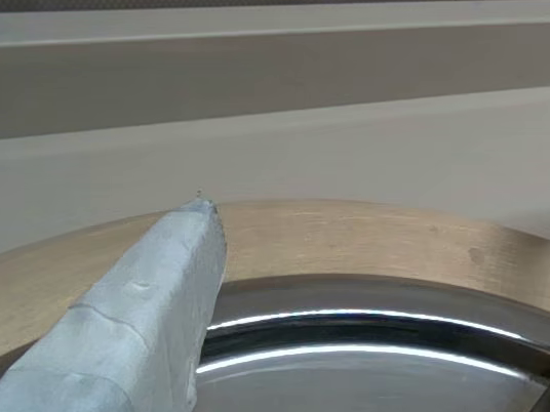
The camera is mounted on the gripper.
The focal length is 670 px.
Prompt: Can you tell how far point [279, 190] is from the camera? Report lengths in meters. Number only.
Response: 0.197

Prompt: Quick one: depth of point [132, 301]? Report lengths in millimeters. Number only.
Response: 89

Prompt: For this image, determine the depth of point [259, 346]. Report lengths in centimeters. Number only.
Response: 15.5

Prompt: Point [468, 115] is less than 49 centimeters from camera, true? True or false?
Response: True

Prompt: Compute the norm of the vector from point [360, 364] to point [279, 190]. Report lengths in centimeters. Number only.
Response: 6.3

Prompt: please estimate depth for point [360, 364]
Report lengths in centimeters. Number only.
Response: 15.4

